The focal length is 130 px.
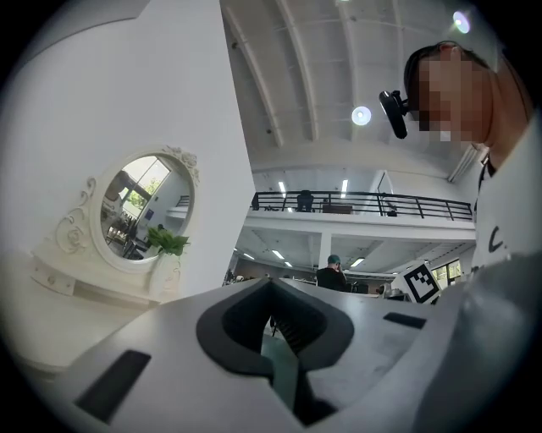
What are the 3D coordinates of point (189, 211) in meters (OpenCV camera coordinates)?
(-0.508, -0.034, 0.725)

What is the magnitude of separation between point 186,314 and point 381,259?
16.502 ft

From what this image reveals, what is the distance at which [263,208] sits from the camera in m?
4.165

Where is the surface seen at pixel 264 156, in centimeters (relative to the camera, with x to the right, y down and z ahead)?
(-23.7, -251.5, 509.5)

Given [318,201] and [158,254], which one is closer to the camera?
[158,254]

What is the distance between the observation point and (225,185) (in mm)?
1008

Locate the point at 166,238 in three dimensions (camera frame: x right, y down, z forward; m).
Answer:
(-0.482, 0.101, 0.495)

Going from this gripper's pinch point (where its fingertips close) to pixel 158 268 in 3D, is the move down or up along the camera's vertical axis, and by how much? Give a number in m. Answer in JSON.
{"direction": "down", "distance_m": 0.198}

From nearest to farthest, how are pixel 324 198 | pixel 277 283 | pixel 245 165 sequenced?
pixel 277 283 → pixel 245 165 → pixel 324 198

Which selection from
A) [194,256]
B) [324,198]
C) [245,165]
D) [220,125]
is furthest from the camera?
[324,198]

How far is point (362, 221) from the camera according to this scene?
99.44 inches

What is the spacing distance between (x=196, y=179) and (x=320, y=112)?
4912mm

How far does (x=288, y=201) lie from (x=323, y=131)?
305.3 centimetres

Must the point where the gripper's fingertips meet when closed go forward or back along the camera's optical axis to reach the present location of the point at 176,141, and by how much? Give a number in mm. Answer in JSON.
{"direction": "forward", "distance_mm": 447}

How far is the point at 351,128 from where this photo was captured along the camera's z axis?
11.543 ft

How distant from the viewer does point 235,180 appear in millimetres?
1141

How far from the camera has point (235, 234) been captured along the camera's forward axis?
1197mm

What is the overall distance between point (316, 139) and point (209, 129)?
484.5 cm

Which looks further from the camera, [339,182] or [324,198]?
[339,182]

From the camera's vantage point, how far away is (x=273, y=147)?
5.040m

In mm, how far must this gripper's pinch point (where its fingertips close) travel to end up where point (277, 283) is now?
15

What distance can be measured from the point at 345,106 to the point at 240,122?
432.4 cm

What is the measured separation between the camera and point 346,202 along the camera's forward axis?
337.5cm

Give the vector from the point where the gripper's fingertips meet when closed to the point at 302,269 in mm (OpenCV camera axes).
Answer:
(1481, 2385, 5422)

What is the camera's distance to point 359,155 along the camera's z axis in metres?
3.664

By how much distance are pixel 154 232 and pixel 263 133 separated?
5.269 metres

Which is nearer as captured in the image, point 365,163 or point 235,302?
point 235,302
